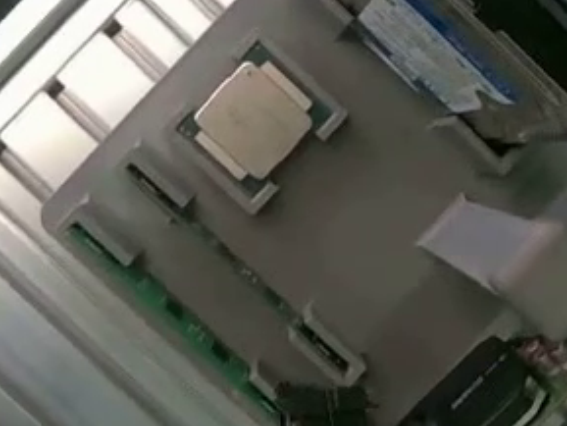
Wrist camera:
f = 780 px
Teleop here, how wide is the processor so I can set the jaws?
about 0.044 m
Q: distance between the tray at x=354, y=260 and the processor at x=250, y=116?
about 0.085 m
